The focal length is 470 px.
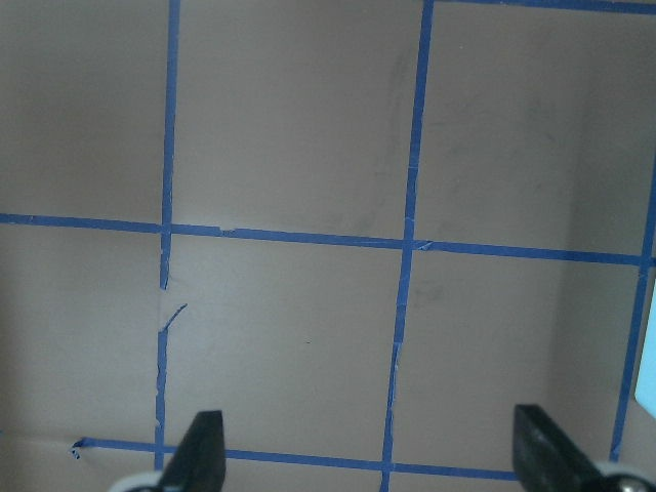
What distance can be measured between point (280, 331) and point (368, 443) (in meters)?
0.154

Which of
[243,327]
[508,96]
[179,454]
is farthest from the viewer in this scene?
[243,327]

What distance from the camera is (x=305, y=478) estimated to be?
1.695 ft

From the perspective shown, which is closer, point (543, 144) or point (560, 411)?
point (543, 144)

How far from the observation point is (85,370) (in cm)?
50.8

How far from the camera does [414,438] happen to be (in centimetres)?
50.7

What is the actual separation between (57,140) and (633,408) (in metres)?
0.657

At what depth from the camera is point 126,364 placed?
506mm

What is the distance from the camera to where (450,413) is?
0.502m

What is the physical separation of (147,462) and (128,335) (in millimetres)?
145

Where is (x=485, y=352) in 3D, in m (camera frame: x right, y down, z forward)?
(0.157, 0.114, 0.493)

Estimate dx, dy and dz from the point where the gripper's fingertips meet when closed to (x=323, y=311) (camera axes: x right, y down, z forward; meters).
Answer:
(-0.022, 0.011, 0.333)

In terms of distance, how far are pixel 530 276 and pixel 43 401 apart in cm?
53.6

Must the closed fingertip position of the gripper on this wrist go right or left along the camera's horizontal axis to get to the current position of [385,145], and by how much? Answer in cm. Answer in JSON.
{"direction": "right", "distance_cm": 4.0}

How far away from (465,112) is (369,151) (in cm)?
10.1

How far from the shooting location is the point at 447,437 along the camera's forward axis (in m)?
0.506

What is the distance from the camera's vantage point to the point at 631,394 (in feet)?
1.618

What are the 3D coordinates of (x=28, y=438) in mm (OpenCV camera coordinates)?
(-339, 216, 520)

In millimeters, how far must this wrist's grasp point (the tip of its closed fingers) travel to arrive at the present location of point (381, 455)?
392

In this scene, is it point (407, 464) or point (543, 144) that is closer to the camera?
point (543, 144)

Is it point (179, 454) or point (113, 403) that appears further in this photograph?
point (113, 403)

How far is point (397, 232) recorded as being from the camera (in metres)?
0.480

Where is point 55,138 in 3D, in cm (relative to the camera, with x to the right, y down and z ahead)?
(-28.2, -10.5, 47.9)

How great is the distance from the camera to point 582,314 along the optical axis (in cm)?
48.5

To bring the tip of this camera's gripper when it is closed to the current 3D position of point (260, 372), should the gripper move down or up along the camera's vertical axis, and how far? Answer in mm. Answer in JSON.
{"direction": "down", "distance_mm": 78}

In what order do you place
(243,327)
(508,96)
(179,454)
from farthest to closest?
(243,327) > (508,96) > (179,454)

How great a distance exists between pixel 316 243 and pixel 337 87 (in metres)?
0.156
